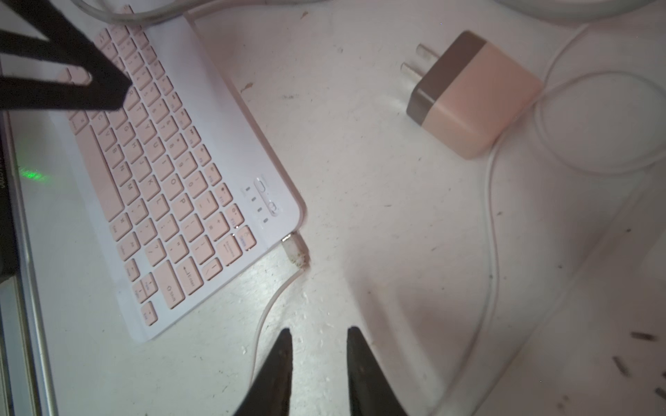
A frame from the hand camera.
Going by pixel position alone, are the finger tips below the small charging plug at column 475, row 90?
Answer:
Yes.
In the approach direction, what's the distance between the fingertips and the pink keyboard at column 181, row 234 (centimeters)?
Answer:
7.9 centimeters along the approach axis.
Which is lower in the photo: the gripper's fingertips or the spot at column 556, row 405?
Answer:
In the photo, the spot at column 556, row 405 appears lower than the gripper's fingertips.
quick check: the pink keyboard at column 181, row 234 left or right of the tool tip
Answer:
From what I can see, left.
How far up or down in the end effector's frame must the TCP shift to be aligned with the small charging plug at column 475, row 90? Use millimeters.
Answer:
You'd move 85 millimeters up.
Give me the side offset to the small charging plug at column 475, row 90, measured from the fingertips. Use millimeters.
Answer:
It's 74 millimeters to the right.
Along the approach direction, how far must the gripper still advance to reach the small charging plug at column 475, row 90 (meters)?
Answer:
I'd say 0.063 meters.
